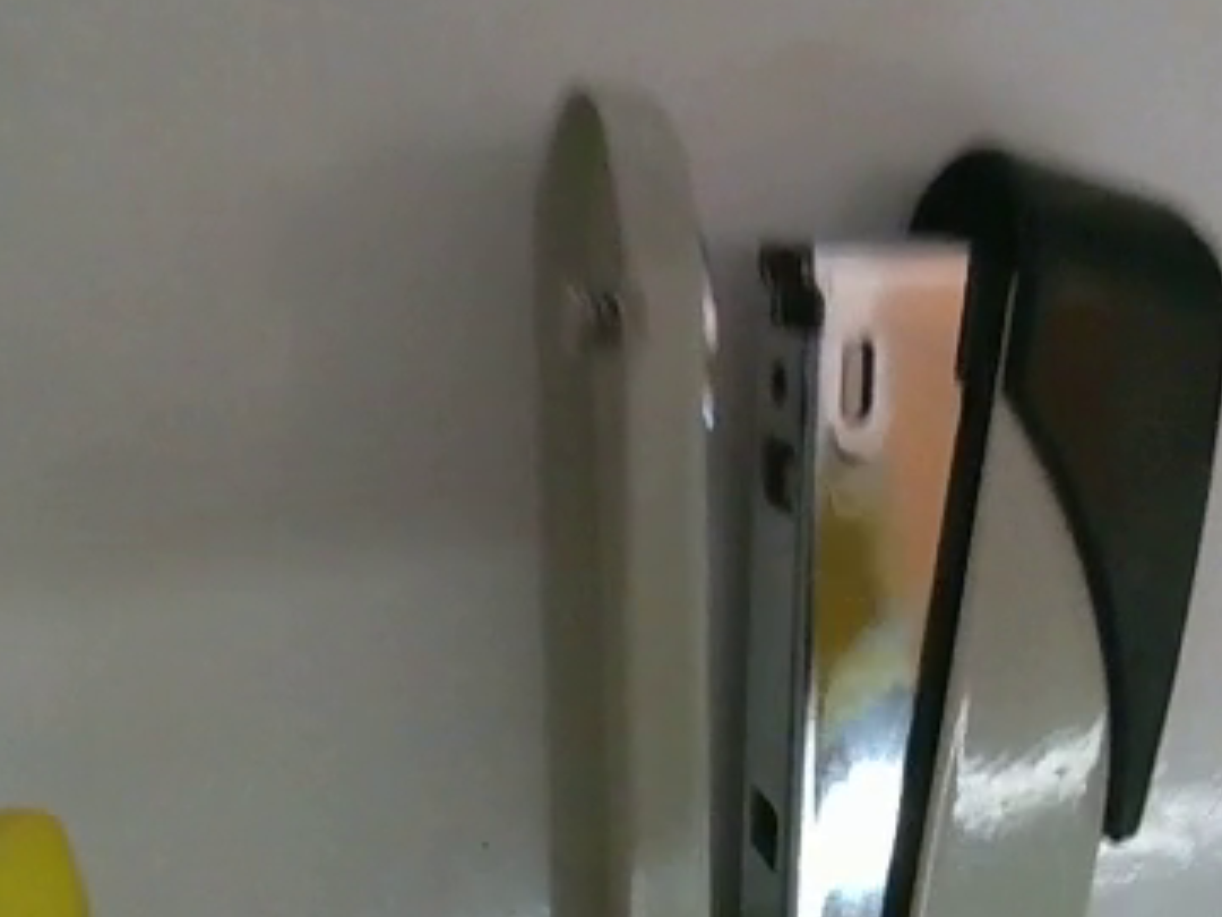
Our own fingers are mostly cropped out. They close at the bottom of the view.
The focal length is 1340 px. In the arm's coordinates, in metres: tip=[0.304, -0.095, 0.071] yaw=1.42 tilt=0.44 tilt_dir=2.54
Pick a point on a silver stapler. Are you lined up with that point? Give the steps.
Silver stapler: pixel (751, 687)
Spot straight below the gripper: (650, 796)
Offset right in the image ~ 0.014 m
Offset up in the image ~ 0.001 m
Image right, in the arm's axes = (cos(yaw), sin(yaw)) = (cos(1.42), sin(1.42)) = (0.150, 0.989)
Image up, in the arm's axes = (-sin(yaw), cos(yaw)) = (-0.989, 0.150)
Move = offset right * image right + offset up * image up = 0.014 * (0.150, 0.989) + 0.001 * (-0.989, 0.150) = (0.001, 0.014) m
New position = tip + move = (0.304, -0.095) + (0.001, 0.014) = (0.305, -0.081) m
Distance to move = sqrt(0.001**2 + 0.014**2) = 0.014 m
Lined up (within 0.02 m)? 0.014 < 0.02, so yes
